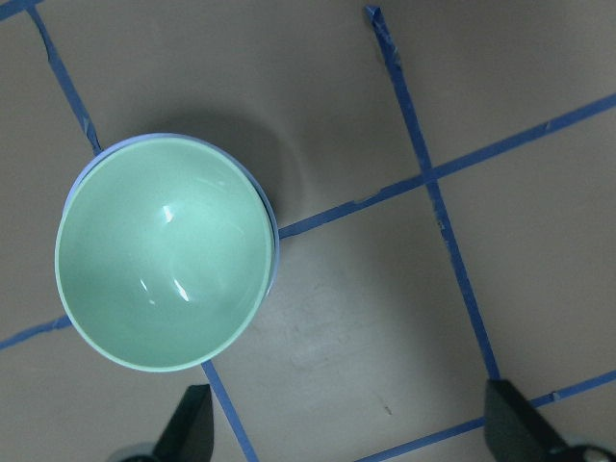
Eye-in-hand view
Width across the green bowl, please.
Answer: Close to 148 mm.
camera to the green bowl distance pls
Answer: Maybe 369 mm.
